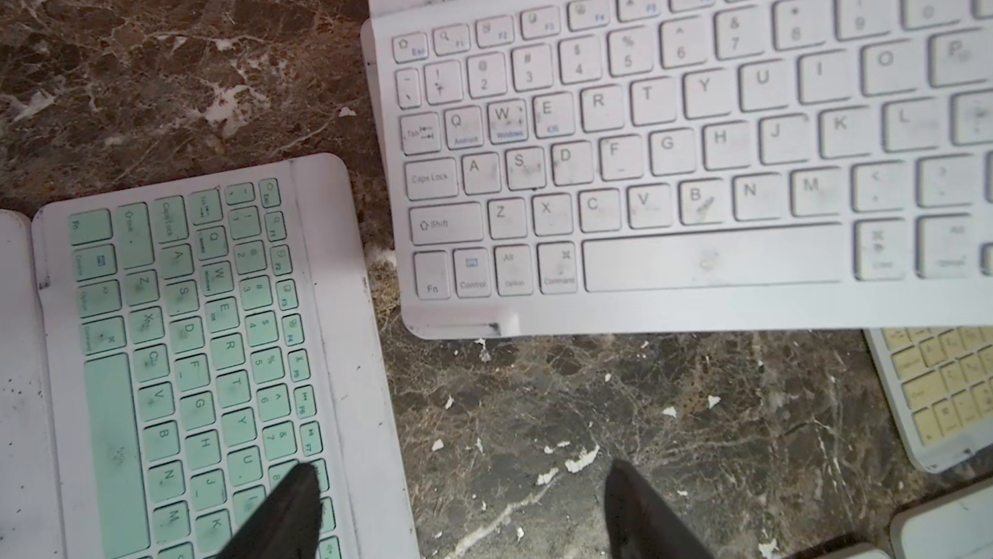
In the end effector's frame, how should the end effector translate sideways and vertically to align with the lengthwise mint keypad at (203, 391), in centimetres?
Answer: 12.2 centimetres left and 7.4 centimetres down
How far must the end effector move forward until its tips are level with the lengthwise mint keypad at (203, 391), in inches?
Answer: 3.9 inches
